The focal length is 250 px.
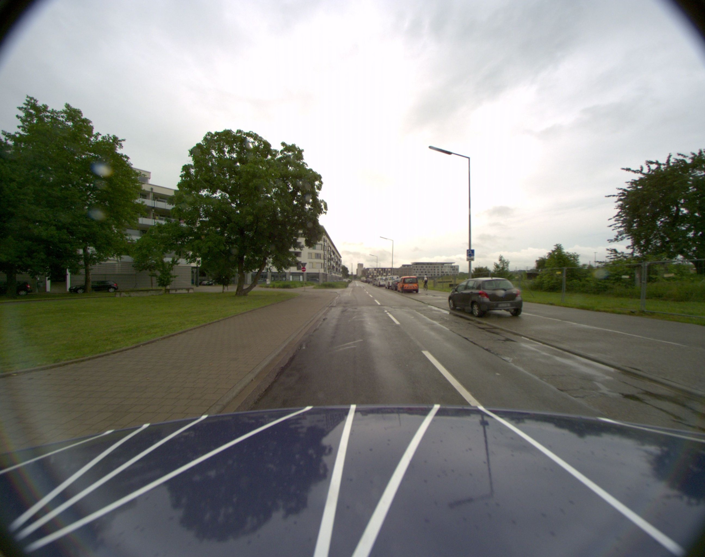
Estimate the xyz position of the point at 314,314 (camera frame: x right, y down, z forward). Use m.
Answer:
(-1.81, 1.54, 11.41)

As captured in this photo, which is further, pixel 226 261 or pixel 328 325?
pixel 226 261

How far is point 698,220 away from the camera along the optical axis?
18.4 metres

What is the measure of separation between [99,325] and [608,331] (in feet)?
51.7

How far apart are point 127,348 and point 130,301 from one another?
1159cm

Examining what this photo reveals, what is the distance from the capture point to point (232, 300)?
16.6 meters

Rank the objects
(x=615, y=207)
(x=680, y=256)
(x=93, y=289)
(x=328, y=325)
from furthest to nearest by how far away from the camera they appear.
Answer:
(x=93, y=289) → (x=615, y=207) → (x=680, y=256) → (x=328, y=325)

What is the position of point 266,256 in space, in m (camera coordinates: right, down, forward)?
(-6.75, -1.95, 19.23)

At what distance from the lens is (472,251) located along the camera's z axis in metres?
14.1

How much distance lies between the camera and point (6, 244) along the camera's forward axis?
14014 millimetres

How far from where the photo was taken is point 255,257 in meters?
21.6

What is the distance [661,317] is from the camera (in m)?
9.01

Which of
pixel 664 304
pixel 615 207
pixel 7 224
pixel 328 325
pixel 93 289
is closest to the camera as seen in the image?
pixel 328 325

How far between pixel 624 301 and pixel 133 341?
23.6m

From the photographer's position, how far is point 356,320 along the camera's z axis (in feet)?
31.7

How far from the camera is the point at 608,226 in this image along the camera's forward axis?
76.6 feet

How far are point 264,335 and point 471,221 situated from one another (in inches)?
498

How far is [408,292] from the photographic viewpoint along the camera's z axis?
1047 inches

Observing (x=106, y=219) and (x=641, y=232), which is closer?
(x=106, y=219)

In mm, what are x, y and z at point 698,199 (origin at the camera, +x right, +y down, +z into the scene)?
(24563, -5799, 17646)

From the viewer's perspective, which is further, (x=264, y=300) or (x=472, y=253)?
(x=264, y=300)

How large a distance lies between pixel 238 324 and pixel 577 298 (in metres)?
21.8

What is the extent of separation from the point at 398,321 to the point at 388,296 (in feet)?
43.3
